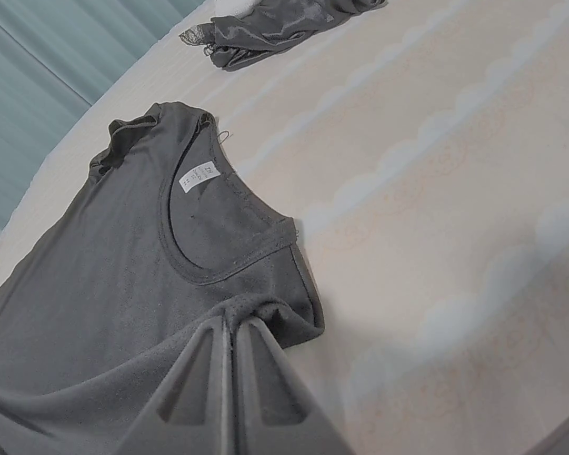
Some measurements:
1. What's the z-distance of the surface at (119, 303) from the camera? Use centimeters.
17.2
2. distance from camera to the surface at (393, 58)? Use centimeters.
17.3
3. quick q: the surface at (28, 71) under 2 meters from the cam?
yep
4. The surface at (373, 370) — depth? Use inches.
4.1
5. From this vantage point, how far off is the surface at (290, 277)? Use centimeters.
12.6
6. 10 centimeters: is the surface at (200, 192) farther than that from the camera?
yep
